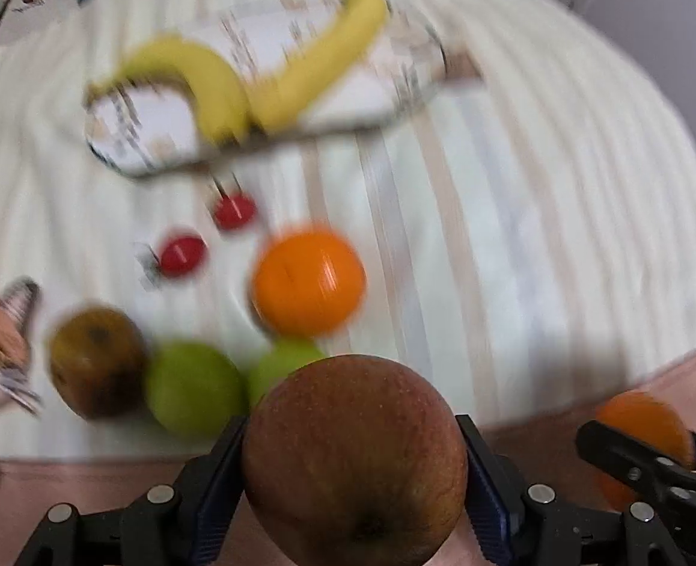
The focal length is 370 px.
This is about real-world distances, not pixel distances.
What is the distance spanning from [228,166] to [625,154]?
0.36 metres

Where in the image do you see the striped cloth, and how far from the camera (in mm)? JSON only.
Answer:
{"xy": [496, 216], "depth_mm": 249}

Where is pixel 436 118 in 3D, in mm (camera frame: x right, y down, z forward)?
(67, -128, 261)

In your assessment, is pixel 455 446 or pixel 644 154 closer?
pixel 455 446

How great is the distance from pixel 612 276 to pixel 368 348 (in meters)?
0.22

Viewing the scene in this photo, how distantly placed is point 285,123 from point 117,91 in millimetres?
166

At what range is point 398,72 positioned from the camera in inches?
9.87

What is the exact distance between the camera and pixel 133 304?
204mm

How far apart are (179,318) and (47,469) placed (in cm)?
15.2

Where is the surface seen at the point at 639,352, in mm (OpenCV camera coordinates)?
(251, 52, 241)

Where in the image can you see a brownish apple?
[95, 364]

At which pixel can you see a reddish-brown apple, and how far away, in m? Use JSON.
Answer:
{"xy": [354, 468], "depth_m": 0.075}

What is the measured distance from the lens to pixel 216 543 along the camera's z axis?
2.65 inches

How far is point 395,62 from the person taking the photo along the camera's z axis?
0.25m

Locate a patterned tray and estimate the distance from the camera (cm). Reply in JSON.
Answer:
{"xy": [140, 119], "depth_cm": 23.5}

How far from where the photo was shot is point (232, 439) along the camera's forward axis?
0.09 m

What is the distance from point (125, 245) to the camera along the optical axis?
8.19 inches

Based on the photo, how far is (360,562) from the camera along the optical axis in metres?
0.07

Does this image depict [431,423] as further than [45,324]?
No

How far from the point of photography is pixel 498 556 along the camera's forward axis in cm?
6.0

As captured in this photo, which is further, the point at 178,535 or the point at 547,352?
the point at 547,352
